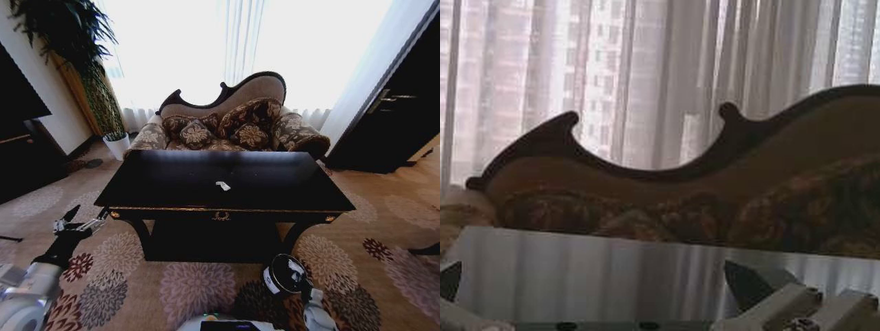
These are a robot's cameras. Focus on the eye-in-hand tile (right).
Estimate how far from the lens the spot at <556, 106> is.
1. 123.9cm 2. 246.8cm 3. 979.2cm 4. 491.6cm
2. 246.8cm
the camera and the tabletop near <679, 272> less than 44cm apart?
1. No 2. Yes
1. No
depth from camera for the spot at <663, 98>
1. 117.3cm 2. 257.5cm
2. 257.5cm
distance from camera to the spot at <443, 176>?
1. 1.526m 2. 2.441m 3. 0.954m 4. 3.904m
2. 2.441m
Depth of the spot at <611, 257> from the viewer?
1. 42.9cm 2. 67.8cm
2. 67.8cm
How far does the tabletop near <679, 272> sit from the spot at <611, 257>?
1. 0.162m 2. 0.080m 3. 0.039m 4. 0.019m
2. 0.080m
